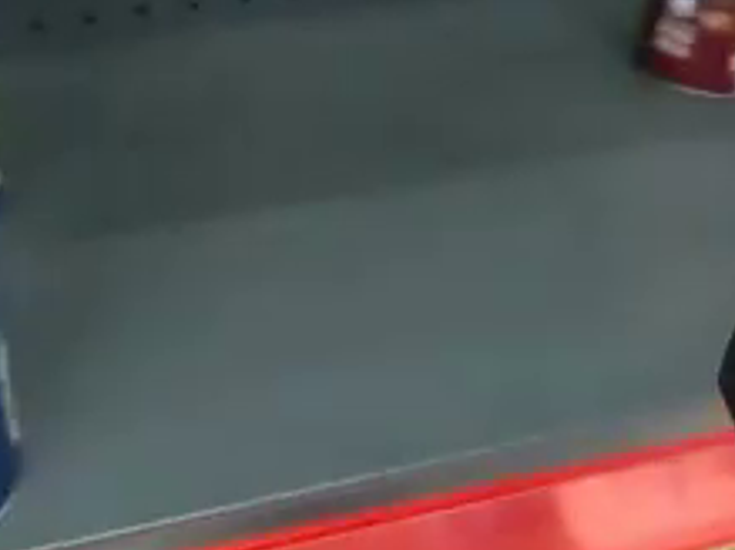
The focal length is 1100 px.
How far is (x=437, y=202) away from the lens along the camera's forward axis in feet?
1.39

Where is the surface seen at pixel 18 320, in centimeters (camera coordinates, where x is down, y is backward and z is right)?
(1.5, -35.3, -11.6)

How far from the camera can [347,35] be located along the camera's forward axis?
1.738ft

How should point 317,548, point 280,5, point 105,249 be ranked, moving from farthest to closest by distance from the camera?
point 280,5
point 105,249
point 317,548

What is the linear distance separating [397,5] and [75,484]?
13.20 inches

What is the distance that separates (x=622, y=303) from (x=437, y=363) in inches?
2.83

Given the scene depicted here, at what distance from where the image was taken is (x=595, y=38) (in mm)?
538

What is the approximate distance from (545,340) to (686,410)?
0.158 ft

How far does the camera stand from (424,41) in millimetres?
527

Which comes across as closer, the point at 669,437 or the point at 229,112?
the point at 669,437

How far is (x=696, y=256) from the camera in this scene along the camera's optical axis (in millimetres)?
404

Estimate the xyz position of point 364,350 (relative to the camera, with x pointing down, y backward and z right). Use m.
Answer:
(0.025, -0.353, -0.002)

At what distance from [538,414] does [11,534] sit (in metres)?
0.16

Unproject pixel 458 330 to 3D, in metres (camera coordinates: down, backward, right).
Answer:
(0.019, -0.363, 0.029)

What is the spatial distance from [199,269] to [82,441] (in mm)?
89

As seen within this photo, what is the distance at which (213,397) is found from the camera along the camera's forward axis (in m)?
0.33

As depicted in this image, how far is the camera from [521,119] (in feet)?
1.56

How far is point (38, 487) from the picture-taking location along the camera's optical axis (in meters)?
0.30

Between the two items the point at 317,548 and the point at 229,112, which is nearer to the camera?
the point at 317,548

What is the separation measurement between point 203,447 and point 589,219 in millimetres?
180

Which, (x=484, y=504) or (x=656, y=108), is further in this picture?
(x=656, y=108)

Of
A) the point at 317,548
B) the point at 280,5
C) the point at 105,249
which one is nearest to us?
the point at 317,548

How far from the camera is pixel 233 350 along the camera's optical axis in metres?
0.35
